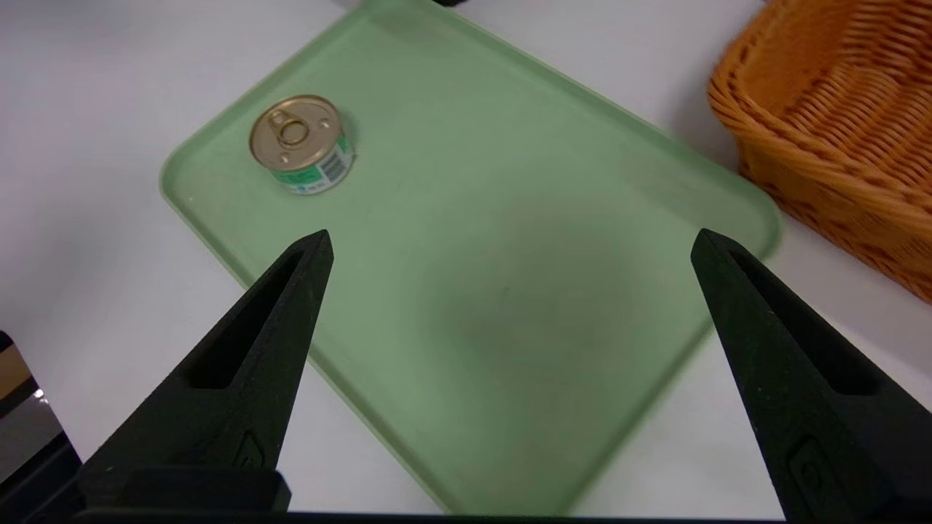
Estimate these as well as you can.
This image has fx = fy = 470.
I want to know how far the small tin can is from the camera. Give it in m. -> The small tin can sits about 0.330m away.
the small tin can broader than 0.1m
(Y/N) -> N
